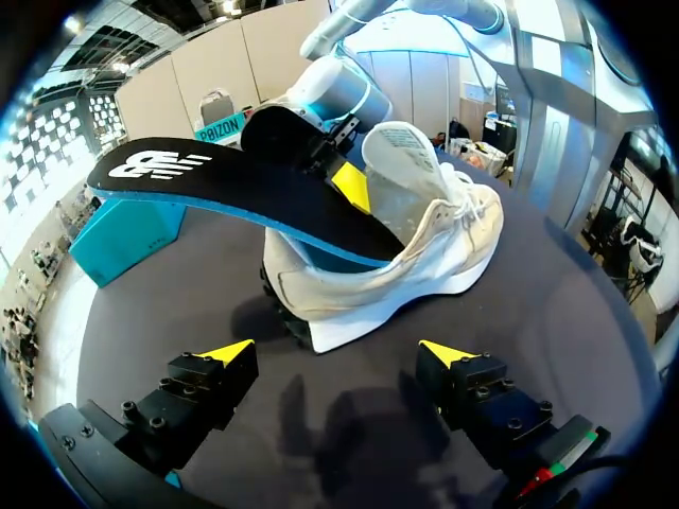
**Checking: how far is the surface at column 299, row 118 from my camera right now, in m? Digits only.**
0.194

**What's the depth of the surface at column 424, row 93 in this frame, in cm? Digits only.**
188.4

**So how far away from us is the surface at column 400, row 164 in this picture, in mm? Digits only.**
172

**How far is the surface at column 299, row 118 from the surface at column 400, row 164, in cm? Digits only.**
11.4

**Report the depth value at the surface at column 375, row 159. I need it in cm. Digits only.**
17.8

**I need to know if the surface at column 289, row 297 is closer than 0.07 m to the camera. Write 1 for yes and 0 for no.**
0

